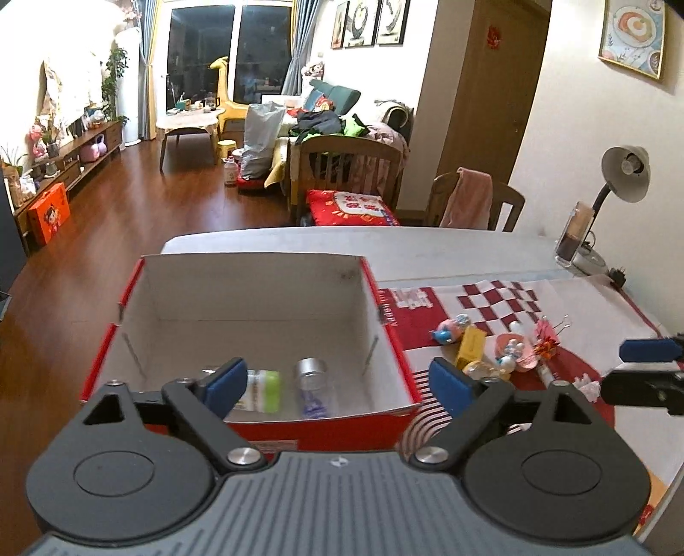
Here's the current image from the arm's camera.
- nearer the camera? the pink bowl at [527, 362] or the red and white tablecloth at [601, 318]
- the pink bowl
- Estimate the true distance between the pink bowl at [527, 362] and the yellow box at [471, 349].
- 10.7 centimetres
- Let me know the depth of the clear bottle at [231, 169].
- 247.4 centimetres
